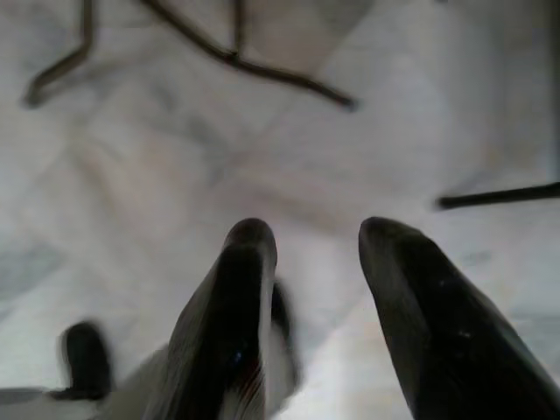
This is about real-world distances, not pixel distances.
As the crow flies, the spot at (147, 276) to the spot at (77, 88) is 45.9 cm.
The spot at (147, 276) is more remote from the camera than the spot at (426, 252) by 57.3 cm.
Seen from the camera, the spot at (221, 86) lies at a depth of 75.6 cm.
In this image, the depth of the spot at (143, 136) is roughly 73.9 cm.
A string stretched from the spot at (221, 86) to the spot at (143, 136) would measure 19.7 cm.
The spot at (347, 44) is at a depth of 78.9 cm.
The camera is separated from the spot at (77, 88) by 77.4 cm.
distance from the spot at (443, 48) to the spot at (347, 44) is roughly 22.1 cm
